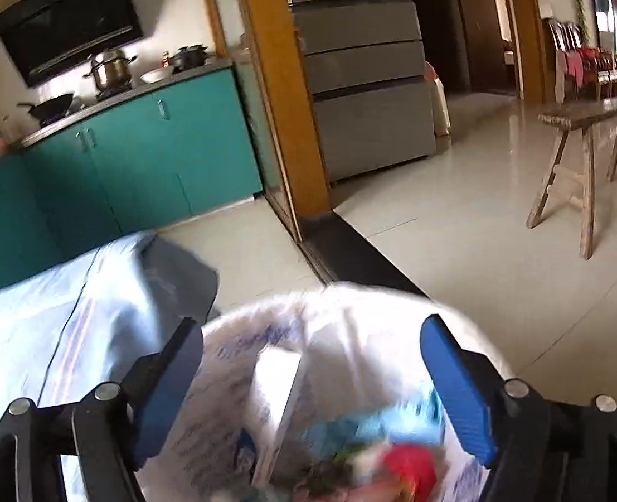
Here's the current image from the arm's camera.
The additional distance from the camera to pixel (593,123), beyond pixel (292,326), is 0.41 meters.
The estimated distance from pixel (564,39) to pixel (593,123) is 3.26 meters.
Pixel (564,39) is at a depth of 2.46 meters.
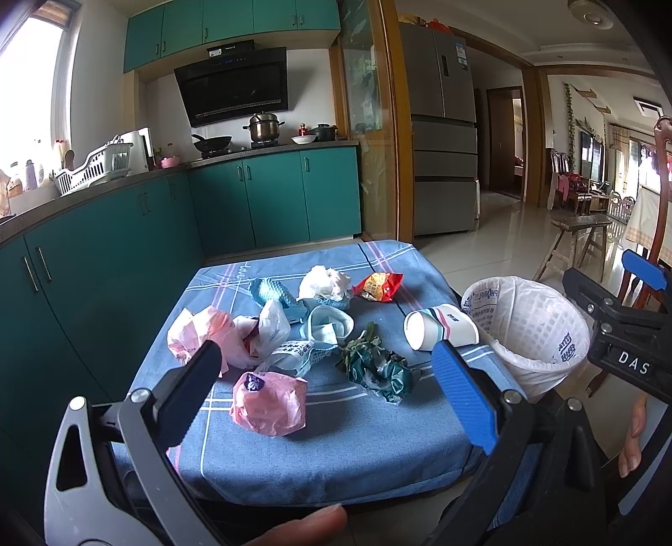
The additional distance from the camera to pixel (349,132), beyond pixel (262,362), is 1.61 meters.
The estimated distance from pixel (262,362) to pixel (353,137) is 1.96 meters.
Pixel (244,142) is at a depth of 1.98 meters.
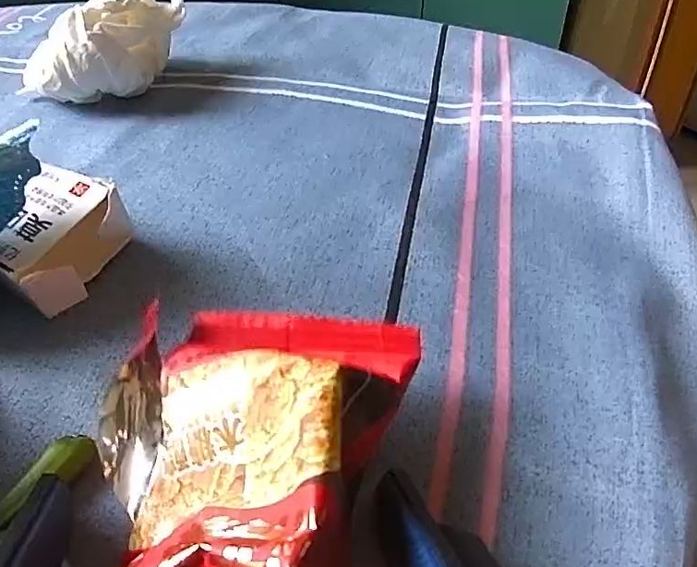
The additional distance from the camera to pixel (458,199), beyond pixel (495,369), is 0.05 meters.
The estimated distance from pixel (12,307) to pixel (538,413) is 0.16 meters.
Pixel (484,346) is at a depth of 0.16 meters.
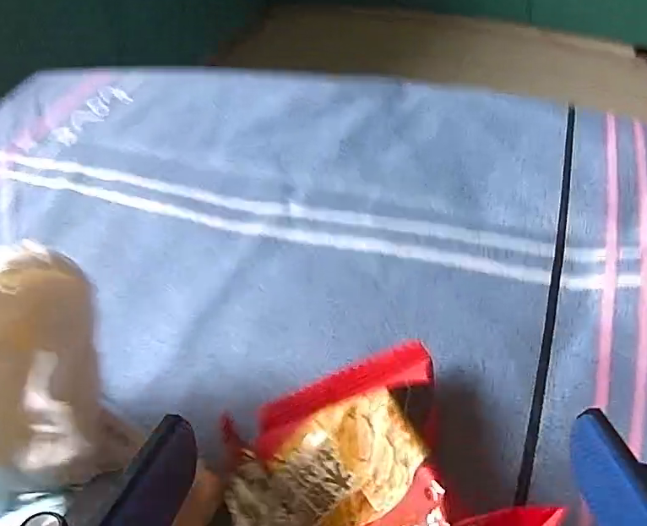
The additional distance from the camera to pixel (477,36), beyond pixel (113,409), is 1.24 meters.
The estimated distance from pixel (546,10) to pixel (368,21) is 0.56 meters.
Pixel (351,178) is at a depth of 0.23 meters.
